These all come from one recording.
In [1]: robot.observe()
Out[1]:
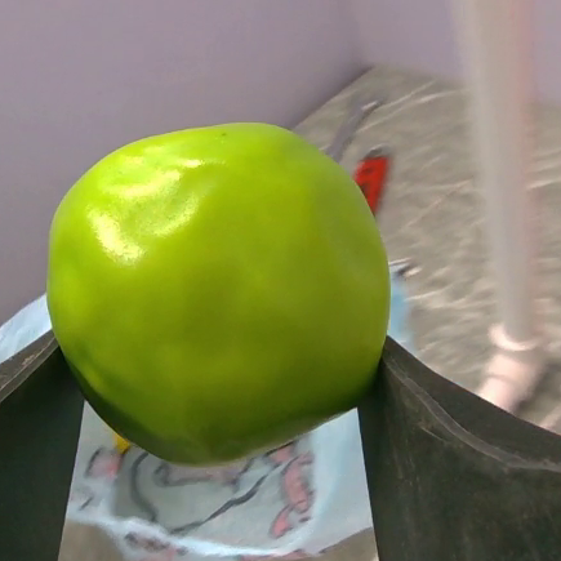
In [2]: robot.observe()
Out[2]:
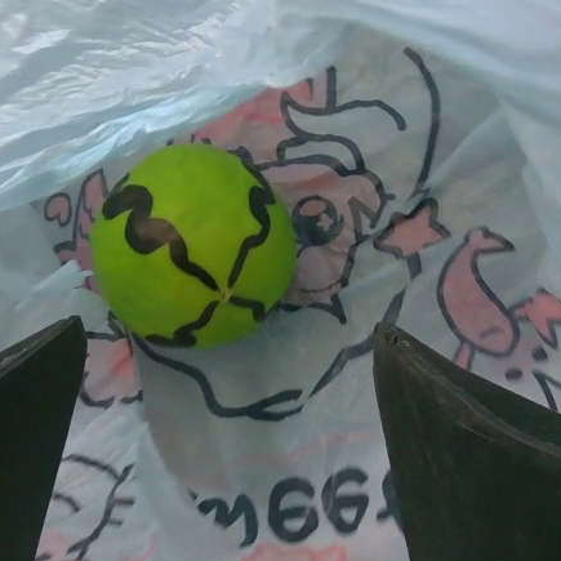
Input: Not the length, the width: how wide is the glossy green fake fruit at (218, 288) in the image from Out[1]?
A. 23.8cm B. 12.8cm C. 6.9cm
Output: C. 6.9cm
